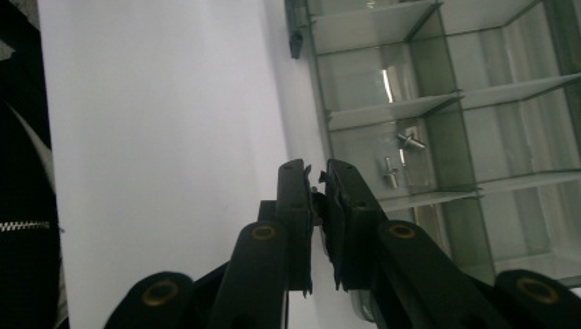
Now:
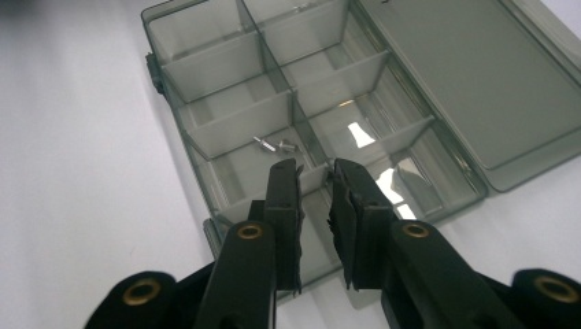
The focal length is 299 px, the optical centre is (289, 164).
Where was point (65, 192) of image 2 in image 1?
[162, 125]
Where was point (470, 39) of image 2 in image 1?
out of view
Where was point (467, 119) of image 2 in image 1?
out of view
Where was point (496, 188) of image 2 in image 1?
out of view
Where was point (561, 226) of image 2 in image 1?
out of view
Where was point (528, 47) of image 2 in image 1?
out of view
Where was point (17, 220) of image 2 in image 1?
[112, 142]
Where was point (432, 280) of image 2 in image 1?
on the gripper
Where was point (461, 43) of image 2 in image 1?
out of view
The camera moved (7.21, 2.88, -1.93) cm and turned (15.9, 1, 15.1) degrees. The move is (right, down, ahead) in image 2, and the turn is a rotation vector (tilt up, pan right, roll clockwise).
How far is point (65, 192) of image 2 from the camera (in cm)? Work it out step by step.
Match in image 1: (162, 125)
Lens distortion: small
With the camera's turn undone = (162, 125) rotated by (-15.9, -1, -15.1) degrees = (159, 244)
Shift in x = 159 - 65 = 94 px
Pixels from centre = 159 - 289 = -130 px
Depth = (focal length * move right - pixels from centre * move ahead) / shift = (299 * 7.21 - (-130) * (-1.93)) / 94 = (2155.79 - 250.9) / 94 = 1904.89 / 94 = 20.3 cm
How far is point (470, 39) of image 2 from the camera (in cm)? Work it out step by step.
Match in image 1: out of view, so can't triangulate
Estimated depth: about 22.7 cm
